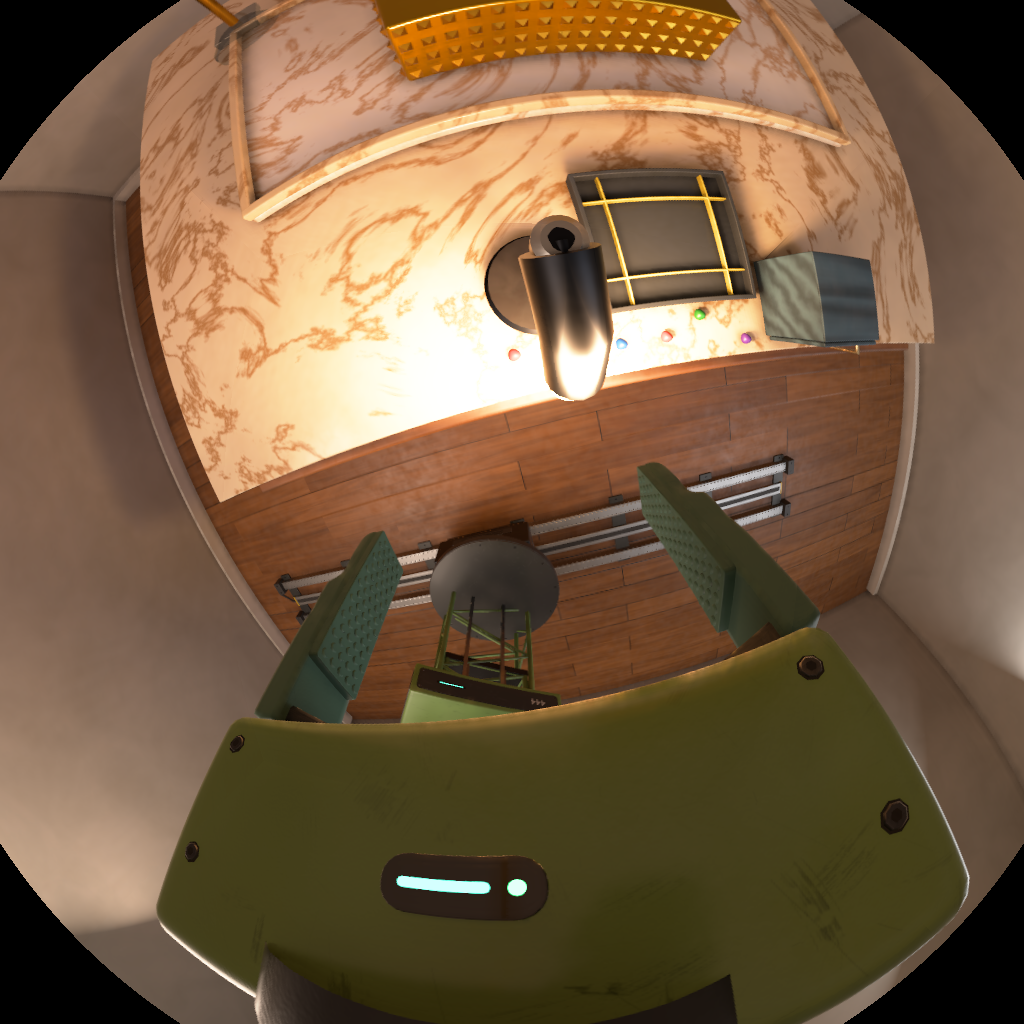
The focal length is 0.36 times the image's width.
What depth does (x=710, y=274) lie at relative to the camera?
459 mm

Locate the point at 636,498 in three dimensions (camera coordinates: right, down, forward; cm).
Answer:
(50.7, -5.5, 144.0)

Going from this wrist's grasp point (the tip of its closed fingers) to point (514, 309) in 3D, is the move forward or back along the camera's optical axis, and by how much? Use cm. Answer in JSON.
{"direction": "forward", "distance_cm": 33.6}

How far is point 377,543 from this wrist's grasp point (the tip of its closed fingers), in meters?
0.055

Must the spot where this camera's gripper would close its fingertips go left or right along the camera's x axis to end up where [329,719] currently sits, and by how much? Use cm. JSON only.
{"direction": "left", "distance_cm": 5.2}

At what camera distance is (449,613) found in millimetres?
1231

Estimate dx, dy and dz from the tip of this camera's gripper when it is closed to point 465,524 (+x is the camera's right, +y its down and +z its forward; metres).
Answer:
(-0.192, 0.047, 1.365)

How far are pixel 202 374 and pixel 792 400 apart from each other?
2021mm

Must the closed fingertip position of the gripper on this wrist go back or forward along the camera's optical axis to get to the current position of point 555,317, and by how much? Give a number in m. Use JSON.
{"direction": "forward", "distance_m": 0.144}

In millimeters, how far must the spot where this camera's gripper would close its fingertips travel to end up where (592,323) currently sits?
236

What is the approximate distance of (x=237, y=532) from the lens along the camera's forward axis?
1.530 m

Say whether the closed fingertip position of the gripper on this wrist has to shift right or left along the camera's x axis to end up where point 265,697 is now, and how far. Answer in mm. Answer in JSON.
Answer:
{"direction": "left", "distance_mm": 64}

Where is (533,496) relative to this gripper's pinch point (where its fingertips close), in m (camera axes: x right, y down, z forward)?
(0.085, -0.066, 1.311)

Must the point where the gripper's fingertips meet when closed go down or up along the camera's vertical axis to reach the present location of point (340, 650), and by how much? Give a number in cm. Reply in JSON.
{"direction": "down", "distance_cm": 3.7}

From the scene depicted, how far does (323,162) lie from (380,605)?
2.168 feet

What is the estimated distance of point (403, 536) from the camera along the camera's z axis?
153.6 cm

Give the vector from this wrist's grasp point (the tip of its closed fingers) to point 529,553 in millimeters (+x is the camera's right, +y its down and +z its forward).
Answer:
(61, 140, 1123)

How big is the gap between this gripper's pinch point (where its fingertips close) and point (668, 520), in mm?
62

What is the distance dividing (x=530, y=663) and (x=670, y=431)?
1.012 metres

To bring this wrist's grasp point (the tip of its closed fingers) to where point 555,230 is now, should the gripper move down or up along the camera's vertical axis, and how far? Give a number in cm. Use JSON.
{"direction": "up", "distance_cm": 24.0}
